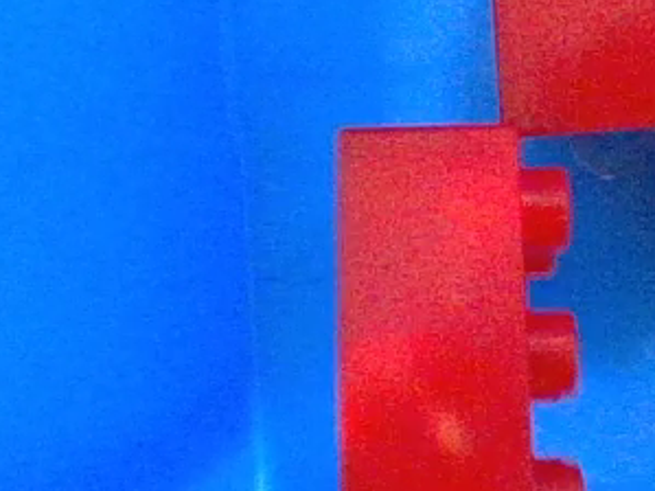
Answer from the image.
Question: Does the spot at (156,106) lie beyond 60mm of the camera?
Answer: yes

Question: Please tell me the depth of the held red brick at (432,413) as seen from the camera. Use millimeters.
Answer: roughly 77mm

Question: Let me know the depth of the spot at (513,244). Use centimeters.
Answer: roughly 7.8cm

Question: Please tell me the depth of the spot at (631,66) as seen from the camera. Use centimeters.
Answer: roughly 9.7cm

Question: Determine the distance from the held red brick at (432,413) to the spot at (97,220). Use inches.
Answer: roughly 2.3in

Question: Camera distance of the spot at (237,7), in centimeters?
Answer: roughly 14.7cm

